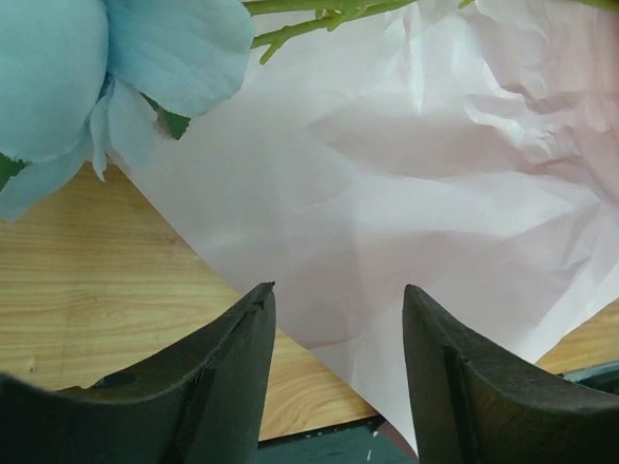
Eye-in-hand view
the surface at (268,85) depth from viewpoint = 179 mm
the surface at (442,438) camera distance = 91 mm
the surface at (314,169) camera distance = 197 mm
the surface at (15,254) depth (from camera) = 161 mm
